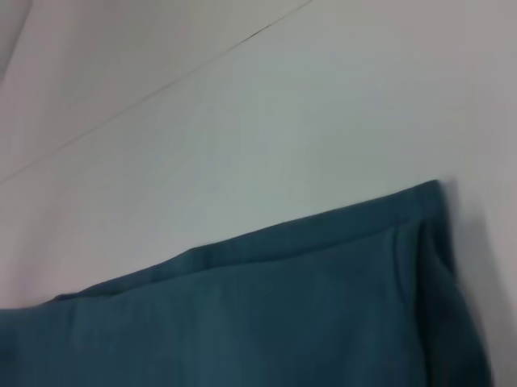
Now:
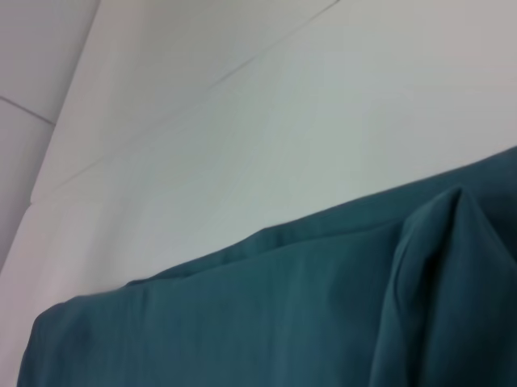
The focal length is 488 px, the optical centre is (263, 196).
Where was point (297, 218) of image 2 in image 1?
[226, 240]
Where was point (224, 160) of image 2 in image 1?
[158, 173]
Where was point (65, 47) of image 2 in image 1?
out of view
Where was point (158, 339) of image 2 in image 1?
[82, 359]
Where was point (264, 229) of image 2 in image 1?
[193, 249]
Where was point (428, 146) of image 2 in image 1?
[349, 176]
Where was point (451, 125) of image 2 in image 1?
[371, 157]
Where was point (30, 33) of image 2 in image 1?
out of view
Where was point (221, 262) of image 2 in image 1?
[150, 281]
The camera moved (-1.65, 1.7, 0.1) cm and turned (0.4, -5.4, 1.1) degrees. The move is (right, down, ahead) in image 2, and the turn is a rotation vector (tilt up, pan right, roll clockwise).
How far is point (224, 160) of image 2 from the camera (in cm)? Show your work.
Same point in image 1: (158, 173)
Lens distortion: small
Corrected for the turn = (158, 173) rotated by (-0.4, 5.4, -1.1) degrees = (205, 178)
Disparity in x = 205 - 224 = -19 px
Pixels from centre = 205 - 263 = -58 px
Depth = (focal length * move right - pixels from centre * move ahead) / disparity = (488 * (-1.65) - (-58) * 0.1) / (-19) = (-805.2 - (-5.8)) / (-19) = -799.4 / (-19) = 42.1 cm
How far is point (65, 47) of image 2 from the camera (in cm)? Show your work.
Same point in image 1: out of view, so can't triangulate
Depth by eye ~ 104.0 cm
